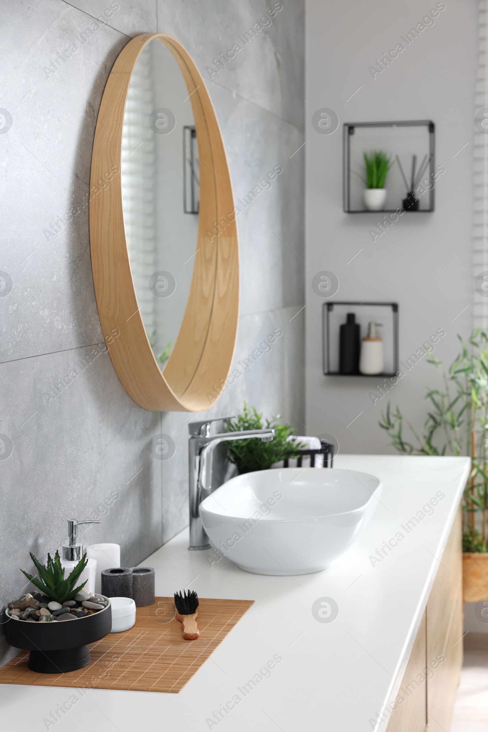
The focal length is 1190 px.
i need the depth for the soap dispenser pump at [77, 555]
Answer in m.
The camera is 2.07 m from the soap dispenser pump at [77, 555].
How far does the black bottle at [349, 346] lie from the point of view of this shot (m)?
I'd estimate 3.94 m.
If I drew a straight line from the wooden brush at [187, 613] to the black bottle at [349, 346], how long would it be (m)?
My estimate is 1.94 m.
What is the distance between the black planter basket at [59, 640] and the wooden mirror frame at [212, 255], measured point to point (m)?
Around 1.18 m, point to point.
For this image, is the wooden brush at [187, 613] less than 3 m away from the camera?
yes
